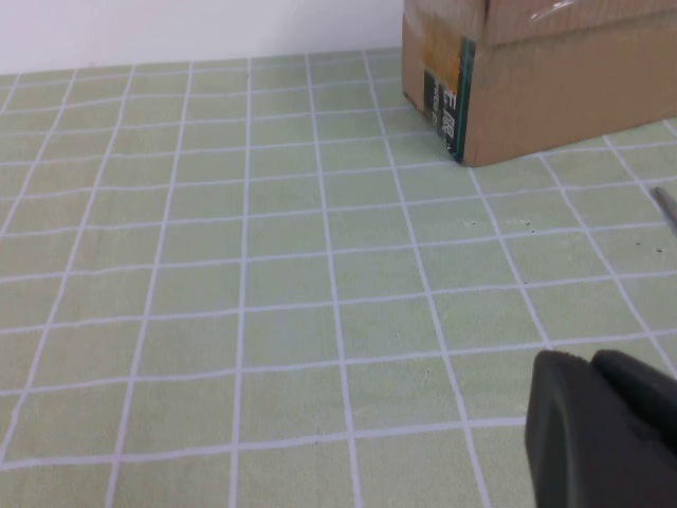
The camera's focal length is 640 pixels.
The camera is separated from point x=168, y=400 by 0.279 m.
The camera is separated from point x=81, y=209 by 0.391 m.
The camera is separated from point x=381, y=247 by 0.343 m.
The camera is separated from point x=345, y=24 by 0.521 m.
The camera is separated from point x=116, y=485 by 0.250 m.
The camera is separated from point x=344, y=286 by 0.323 m.
